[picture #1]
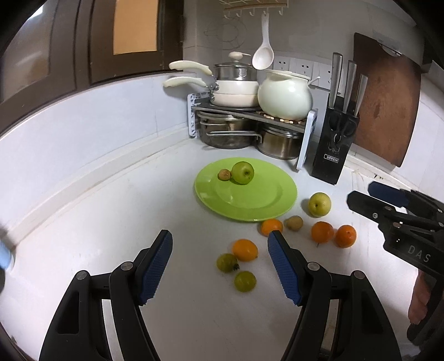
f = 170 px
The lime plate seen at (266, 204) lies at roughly 0.33 m from the camera.
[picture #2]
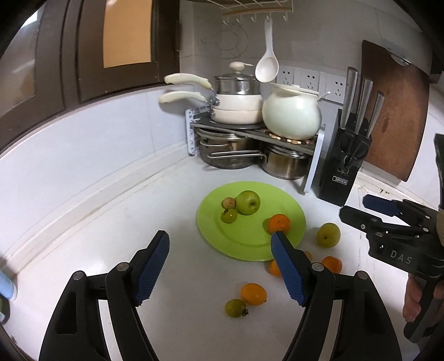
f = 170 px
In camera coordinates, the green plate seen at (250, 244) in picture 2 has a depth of 0.29 m.
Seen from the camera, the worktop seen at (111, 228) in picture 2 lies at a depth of 0.32 m.
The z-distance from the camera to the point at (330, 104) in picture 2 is 0.41 m.
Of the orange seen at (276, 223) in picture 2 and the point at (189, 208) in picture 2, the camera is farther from the point at (189, 208) in picture 2.
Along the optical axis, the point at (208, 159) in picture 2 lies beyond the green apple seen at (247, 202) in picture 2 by 0.19 m.
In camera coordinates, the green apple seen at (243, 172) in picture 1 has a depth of 0.36 m.
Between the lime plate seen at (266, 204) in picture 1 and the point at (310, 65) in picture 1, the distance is 0.50 m.
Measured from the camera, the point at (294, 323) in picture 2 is 0.17 m away.
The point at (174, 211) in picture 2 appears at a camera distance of 0.37 m.
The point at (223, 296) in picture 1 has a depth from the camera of 0.19 m.
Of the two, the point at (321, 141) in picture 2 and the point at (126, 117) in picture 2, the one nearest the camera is the point at (321, 141) in picture 2.
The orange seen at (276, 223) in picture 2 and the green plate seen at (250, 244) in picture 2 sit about 0.06 m from each other.
